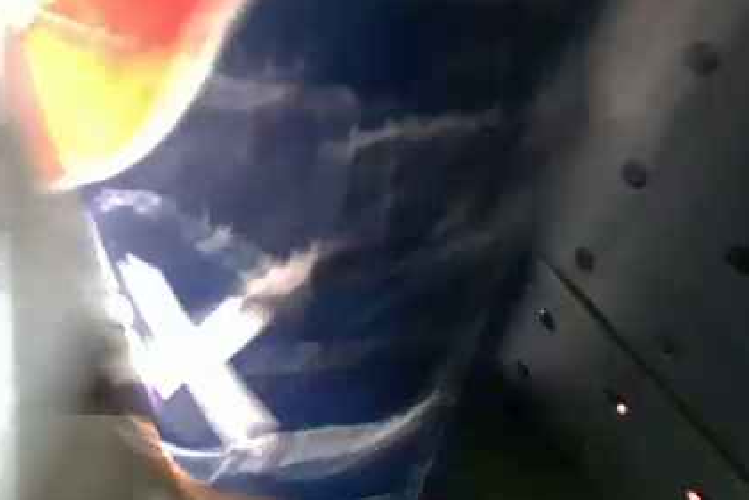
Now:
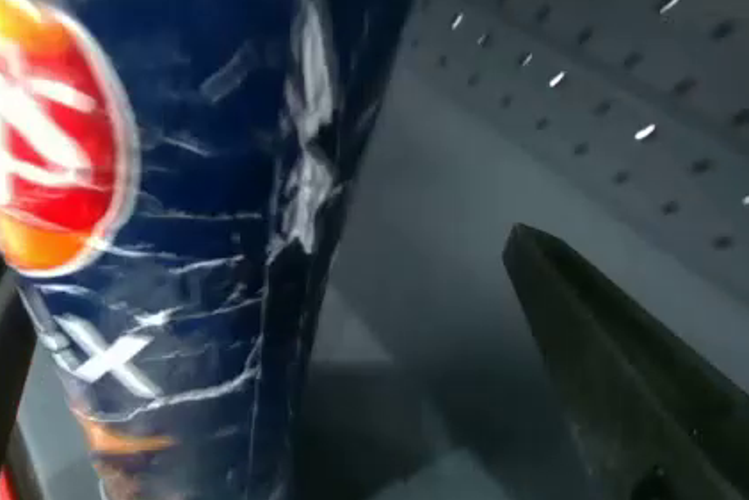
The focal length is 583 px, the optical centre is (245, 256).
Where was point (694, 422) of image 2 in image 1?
on the gripper
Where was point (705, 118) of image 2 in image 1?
[616, 325]
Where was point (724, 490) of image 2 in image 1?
on the gripper
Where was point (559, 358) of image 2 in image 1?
on the gripper
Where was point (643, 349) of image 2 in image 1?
on the gripper
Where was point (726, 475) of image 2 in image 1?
on the gripper
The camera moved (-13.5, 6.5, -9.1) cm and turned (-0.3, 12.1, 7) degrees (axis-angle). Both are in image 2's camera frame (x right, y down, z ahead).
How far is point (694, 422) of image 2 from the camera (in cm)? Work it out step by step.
In image 1: it moves with the camera, so can't triangulate
Depth by eye ~ 7.5 cm
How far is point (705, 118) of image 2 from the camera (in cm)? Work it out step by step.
In image 1: (616, 325)
Lens distortion: small
Corrected for the turn = (616, 325) rotated by (0.3, -12.1, -7) degrees = (466, 281)
Shift in x = 466 - 705 = -239 px
Pixels from centre = 466 - 245 = 221 px
Depth = (focal length * move right - pixels from centre * move ahead) / shift = (583 * (-13.5) - 221 * (-9.1)) / (-239) = (-7870.5 - (-2011.1)) / (-239) = -5859.4 / (-239) = 24.5 cm
